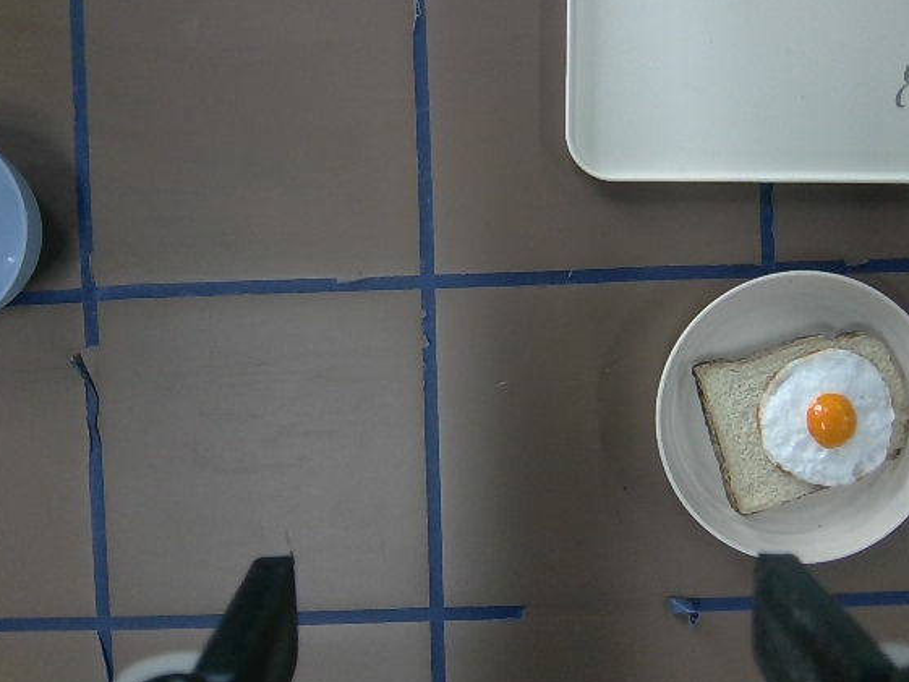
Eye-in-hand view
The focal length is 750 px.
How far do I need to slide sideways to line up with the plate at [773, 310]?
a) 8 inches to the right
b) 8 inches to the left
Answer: a) 8 inches to the right
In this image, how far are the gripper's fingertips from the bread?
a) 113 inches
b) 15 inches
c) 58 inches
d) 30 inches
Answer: b) 15 inches
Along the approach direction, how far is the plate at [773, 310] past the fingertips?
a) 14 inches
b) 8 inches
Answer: a) 14 inches
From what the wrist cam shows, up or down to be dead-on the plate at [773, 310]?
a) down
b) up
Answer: b) up
